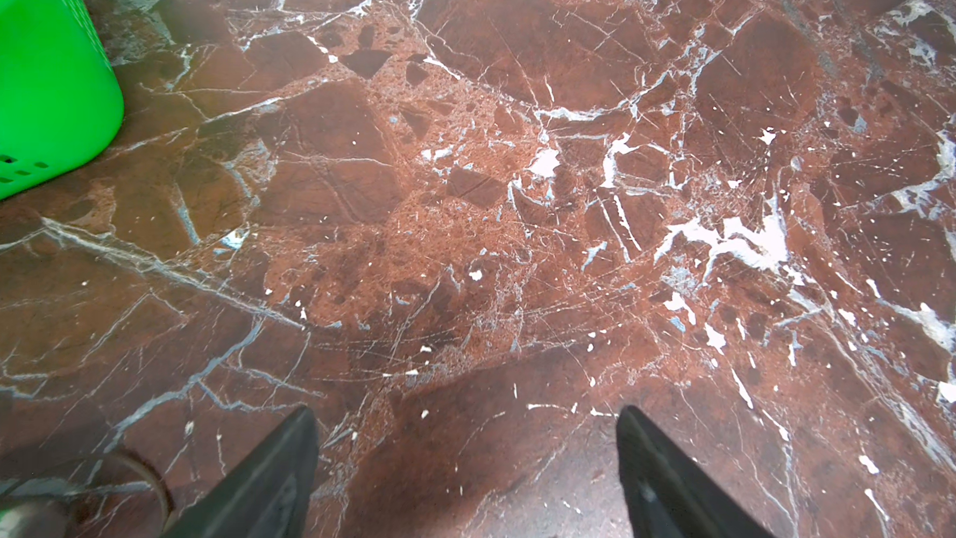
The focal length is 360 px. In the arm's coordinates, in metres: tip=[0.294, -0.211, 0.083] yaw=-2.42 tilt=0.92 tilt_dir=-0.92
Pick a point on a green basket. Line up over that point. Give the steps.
Green basket: at (36, 92)
Where the gripper would land: (447, 422)
Gap right in the image ~ -0.173 m
Gap up in the image ~ 0.115 m
Image right, in the arm's axes = (cos(yaw), sin(yaw)) = (cos(-2.42), sin(-2.42)) = (-0.751, -0.661)
Image up, in the arm's axes = (-sin(yaw), cos(yaw)) = (0.661, -0.751)
Move = gap right * image right + gap up * image up = -0.173 * (-0.751, -0.661) + 0.115 * (0.661, -0.751) = (0.206, 0.028) m
Goal = tip + move = (0.294, -0.211) + (0.206, 0.028) = (0.500, -0.183) m
Distance to move = sqrt(0.206**2 + 0.028**2) = 0.208 m
Lined up before moving (within 0.02 m)? 0.208 >= 0.02, so no
